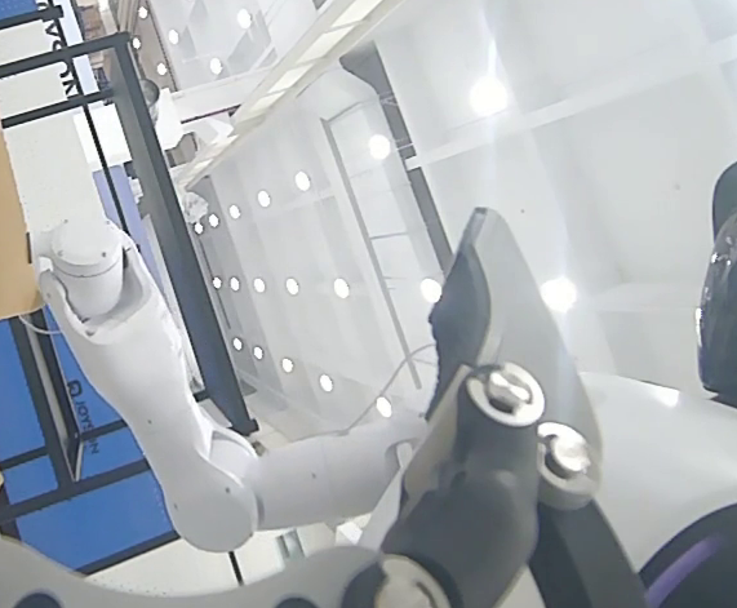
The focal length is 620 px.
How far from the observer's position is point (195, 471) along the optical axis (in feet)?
2.065

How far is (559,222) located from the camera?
239.55 inches

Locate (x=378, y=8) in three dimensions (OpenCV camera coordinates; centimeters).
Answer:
(17.5, -277.9, 580.7)

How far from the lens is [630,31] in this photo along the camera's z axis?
5.391 metres

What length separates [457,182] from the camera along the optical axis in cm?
628.3

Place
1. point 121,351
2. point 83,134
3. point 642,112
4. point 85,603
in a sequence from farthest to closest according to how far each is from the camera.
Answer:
1. point 642,112
2. point 83,134
3. point 121,351
4. point 85,603

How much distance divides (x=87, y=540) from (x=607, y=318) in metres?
4.734

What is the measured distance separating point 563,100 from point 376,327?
2.800 metres

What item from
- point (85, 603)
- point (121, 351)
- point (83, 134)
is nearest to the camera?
point (85, 603)

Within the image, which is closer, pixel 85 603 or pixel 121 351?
pixel 85 603

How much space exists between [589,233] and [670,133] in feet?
3.427

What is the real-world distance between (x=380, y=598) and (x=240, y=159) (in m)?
7.127

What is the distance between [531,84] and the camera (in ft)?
19.170

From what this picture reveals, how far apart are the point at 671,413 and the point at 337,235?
6.365m

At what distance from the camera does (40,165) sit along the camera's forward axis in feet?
9.728

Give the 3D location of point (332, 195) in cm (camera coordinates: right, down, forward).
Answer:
(-34.1, -112.0, 664.9)

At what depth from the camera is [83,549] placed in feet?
10.026

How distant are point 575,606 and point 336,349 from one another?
7.176 m

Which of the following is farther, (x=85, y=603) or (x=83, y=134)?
(x=83, y=134)

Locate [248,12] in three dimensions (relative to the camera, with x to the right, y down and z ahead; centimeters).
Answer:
(-105.5, -280.3, 564.3)

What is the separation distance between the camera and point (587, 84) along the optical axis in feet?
18.605

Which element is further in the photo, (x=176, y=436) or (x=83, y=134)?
(x=83, y=134)

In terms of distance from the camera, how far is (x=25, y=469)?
1354mm
